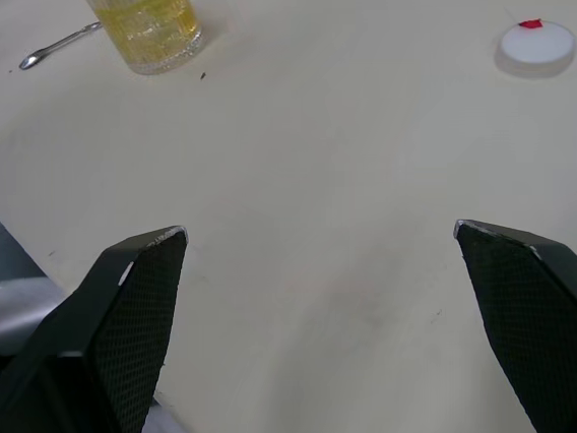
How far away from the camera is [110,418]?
6.2 centimetres

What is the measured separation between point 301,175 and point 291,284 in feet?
0.202

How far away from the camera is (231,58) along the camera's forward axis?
28.5cm

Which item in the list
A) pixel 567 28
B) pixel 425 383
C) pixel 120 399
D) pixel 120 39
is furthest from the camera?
pixel 120 39

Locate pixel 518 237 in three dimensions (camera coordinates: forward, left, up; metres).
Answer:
(0.081, -0.047, -0.004)

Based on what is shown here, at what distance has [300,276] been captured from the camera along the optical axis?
17.9cm

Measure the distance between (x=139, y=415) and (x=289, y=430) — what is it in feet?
0.292

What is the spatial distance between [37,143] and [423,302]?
0.272 metres

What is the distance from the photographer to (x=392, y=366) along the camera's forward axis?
5.87 inches

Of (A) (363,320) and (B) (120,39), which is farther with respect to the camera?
(B) (120,39)

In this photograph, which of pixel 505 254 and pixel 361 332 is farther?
pixel 361 332

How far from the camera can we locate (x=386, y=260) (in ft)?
0.570

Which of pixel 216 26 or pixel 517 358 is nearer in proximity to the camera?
pixel 517 358

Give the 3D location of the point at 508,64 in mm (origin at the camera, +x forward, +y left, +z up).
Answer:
(223, -125, 86)

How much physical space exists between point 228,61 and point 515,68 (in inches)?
7.26

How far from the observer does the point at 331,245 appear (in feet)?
0.604

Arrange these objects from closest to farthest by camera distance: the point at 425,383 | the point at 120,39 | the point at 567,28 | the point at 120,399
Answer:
1. the point at 120,399
2. the point at 425,383
3. the point at 567,28
4. the point at 120,39

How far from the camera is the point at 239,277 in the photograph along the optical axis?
18.5cm

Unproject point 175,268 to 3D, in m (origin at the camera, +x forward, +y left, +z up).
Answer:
(0.095, 0.027, -0.013)

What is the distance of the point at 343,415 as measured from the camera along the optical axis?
143 mm

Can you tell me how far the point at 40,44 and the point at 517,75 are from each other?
1.290ft

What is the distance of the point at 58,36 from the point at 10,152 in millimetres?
151

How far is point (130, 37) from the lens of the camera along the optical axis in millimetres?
284
